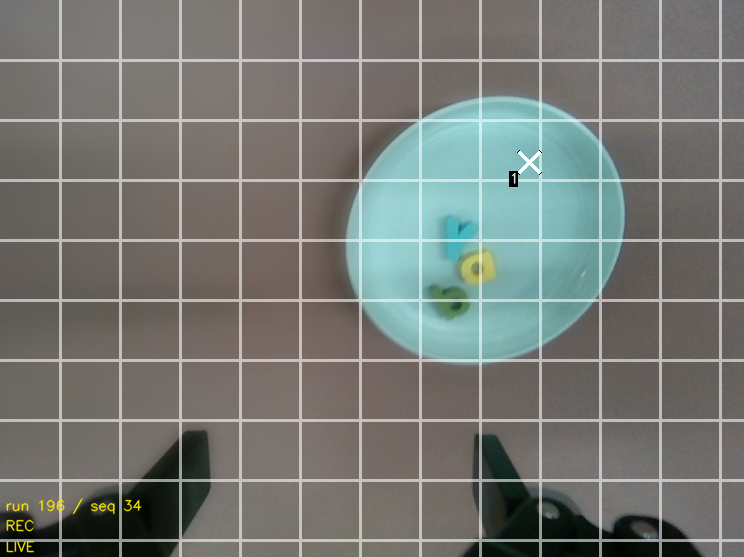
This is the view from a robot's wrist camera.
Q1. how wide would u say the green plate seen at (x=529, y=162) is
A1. 197 mm, roughly.

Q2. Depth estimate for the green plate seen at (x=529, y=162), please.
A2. Somewhere near 314 mm.

